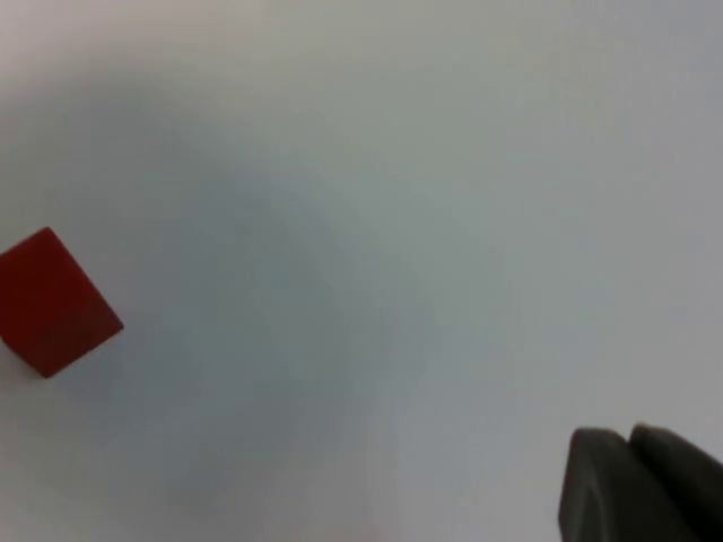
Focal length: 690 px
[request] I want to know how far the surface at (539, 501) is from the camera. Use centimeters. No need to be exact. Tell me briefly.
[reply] Seen from the camera, the surface at (539, 501) lies at a depth of 36 cm.
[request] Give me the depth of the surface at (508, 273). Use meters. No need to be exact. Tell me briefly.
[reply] The surface at (508, 273) is at a depth of 0.41 m.
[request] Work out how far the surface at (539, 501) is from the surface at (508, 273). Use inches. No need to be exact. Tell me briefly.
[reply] The real-world distance between the surface at (539, 501) and the surface at (508, 273) is approximately 5 in.
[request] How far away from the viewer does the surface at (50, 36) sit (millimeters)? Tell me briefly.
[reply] Looking through the camera, the surface at (50, 36) is about 497 mm away.
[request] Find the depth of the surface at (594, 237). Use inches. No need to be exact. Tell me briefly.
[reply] The distance between the lens and the surface at (594, 237) is 17 in.
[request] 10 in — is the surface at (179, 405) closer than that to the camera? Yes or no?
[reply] No.
